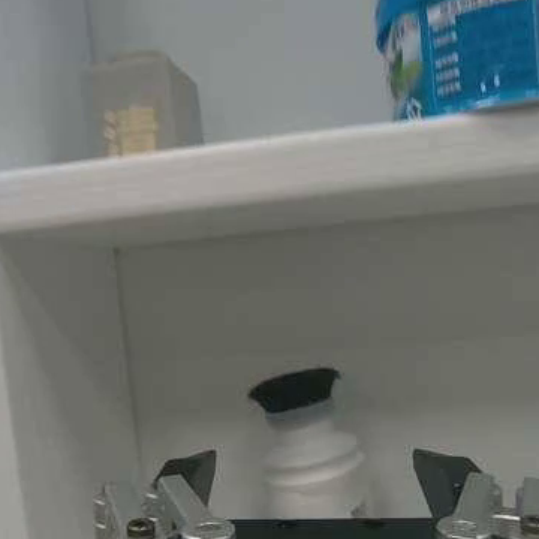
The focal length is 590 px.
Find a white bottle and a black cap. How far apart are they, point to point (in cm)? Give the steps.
White bottle: at (316, 478), depth: about 23.2 cm
Black cap: at (292, 391), depth: about 23.7 cm
Gap across the image: about 3.5 cm
Depth gap = 23.7 - 23.2 = 0.5 cm
Distance = sqrt(gap across the image^2 + depth gap^2) = sqrt(3.5^2 + 0.5^2) = 3.5 cm
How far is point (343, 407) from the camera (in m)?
0.249
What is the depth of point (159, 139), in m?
0.203
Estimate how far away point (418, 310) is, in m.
0.242
